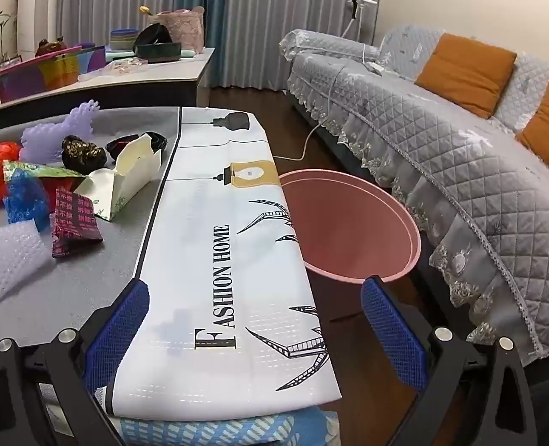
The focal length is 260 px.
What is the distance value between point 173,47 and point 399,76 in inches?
52.33

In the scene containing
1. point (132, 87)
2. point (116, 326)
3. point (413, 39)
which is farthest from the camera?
point (413, 39)

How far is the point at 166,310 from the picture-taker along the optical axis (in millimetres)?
175

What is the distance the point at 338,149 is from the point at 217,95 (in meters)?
1.262

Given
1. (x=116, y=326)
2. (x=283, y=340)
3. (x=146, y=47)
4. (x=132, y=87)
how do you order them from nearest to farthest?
(x=116, y=326), (x=283, y=340), (x=132, y=87), (x=146, y=47)

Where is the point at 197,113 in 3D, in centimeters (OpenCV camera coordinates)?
(-13.3, -19.1, 41.4)

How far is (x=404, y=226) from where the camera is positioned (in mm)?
390

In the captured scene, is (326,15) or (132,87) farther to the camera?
(326,15)

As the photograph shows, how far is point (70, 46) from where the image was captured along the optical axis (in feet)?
4.428

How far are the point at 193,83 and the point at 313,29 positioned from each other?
207.2 centimetres

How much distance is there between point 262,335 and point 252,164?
228 millimetres

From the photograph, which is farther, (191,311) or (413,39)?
(413,39)

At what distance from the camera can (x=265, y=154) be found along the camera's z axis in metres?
0.362

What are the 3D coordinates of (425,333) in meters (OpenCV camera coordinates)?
(0.050, 0.037, 0.070)

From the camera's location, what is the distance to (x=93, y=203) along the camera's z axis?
0.251 metres

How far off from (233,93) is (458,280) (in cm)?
201.6

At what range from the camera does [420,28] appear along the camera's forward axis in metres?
1.133

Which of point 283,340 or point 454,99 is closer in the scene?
point 283,340

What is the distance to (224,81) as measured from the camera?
1.972 meters

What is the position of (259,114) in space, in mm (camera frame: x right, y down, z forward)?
(-89, -682, 1539)

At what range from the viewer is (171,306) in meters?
0.178

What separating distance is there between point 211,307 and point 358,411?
1.326ft

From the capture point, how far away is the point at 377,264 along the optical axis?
0.443m
